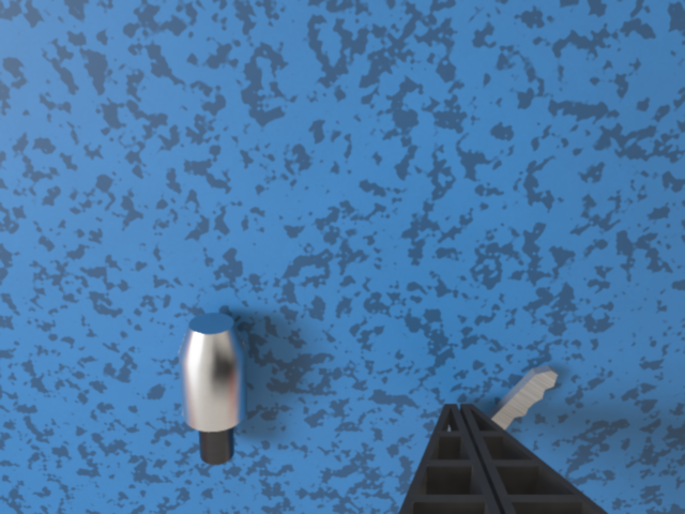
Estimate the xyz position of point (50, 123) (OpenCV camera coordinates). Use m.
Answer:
(-0.061, -0.028, 0.121)

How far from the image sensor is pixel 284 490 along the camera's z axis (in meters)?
0.158

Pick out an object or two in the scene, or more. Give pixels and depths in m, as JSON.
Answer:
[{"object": "plug", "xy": [213, 383], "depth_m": 0.127}]

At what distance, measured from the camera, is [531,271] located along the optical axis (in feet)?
0.433

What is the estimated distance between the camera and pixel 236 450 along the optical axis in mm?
153

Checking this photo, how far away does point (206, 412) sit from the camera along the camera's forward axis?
0.427ft

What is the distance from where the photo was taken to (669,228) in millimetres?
128

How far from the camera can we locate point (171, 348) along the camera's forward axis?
0.464ft

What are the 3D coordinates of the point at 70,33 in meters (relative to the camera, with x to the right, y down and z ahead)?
(-0.053, -0.044, 0.114)

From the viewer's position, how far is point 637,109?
0.387 feet

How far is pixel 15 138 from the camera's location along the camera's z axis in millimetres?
122
